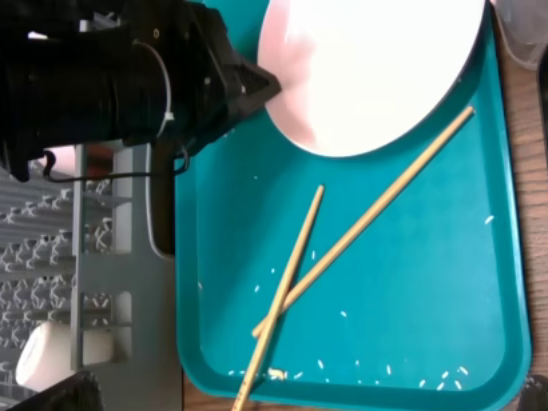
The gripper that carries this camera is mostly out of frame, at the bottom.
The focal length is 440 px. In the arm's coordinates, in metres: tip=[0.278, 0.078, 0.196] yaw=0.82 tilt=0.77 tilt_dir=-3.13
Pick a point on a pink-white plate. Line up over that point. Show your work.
Pink-white plate: at (366, 58)
Where the gripper would land: (494, 324)
Gap right in the image ≈ -0.084 m
Gap up in the image ≈ 0.193 m
Image right, in the arm's axes = (cos(yaw), sin(yaw)) = (cos(0.82), sin(0.82)) = (0.682, 0.731)
Image up, in the arm's axes = (-sin(yaw), cos(yaw)) = (-0.731, 0.682)
Move = gap right * image right + gap up * image up = -0.084 * (0.682, 0.731) + 0.193 * (-0.731, 0.682) = (-0.198, 0.070) m
Target = tip + move = (0.278, 0.078) + (-0.198, 0.070) = (0.080, 0.148) m
Length of the move = sqrt((-0.198)^2 + 0.070^2) = 0.210 m
Lined up before moving (within 0.02 m)? 0.210 >= 0.02, so no
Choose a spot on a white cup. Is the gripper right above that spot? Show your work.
White cup: at (42, 371)
Where the gripper would land: (494, 324)
Gap right in the image ≈ -0.338 m
Gap up in the image ≈ -0.053 m
Image right, in the arm's axes = (cos(yaw), sin(yaw)) = (cos(0.82), sin(0.82)) = (0.682, 0.731)
Image up, in the arm's axes = (-sin(yaw), cos(yaw)) = (-0.731, 0.682)
Move = gap right * image right + gap up * image up = -0.338 * (0.682, 0.731) + (-0.053) * (-0.731, 0.682) = (-0.192, -0.283) m
Target = tip + move = (0.278, 0.078) + (-0.192, -0.283) = (0.086, -0.205) m
Length of the move = sqrt((-0.192)^2 + (-0.283)^2) = 0.342 m
Lined up (within 0.02 m)? 0.342 >= 0.02, so no
